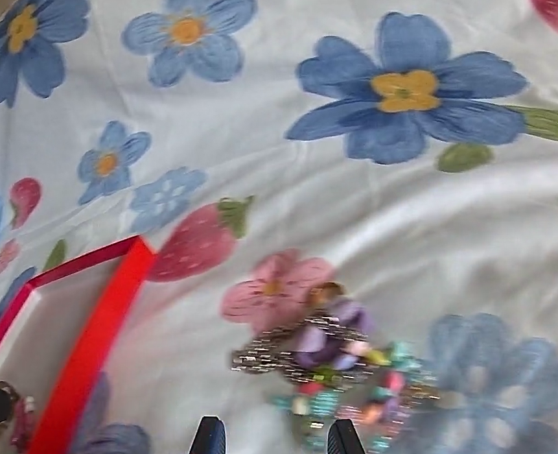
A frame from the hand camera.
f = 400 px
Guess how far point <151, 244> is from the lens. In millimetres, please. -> 422
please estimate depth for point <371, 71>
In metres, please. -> 0.478
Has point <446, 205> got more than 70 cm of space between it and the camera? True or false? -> False
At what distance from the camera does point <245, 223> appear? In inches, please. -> 14.5
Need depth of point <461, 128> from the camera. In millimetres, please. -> 365
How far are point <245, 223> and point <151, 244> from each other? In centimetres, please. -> 12.2
